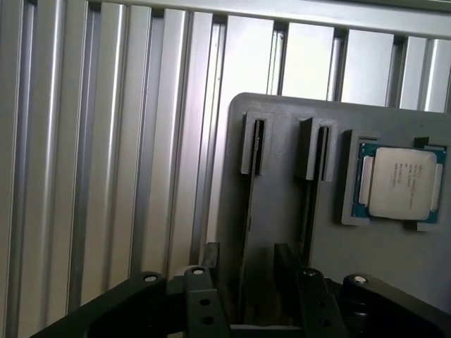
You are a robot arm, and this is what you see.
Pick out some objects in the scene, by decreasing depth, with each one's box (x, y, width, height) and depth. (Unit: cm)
1. silver CPU processor: [359, 146, 84, 75]; 16.3 cm
2. gray plastic tray: [218, 94, 233, 219]; 15.5 cm

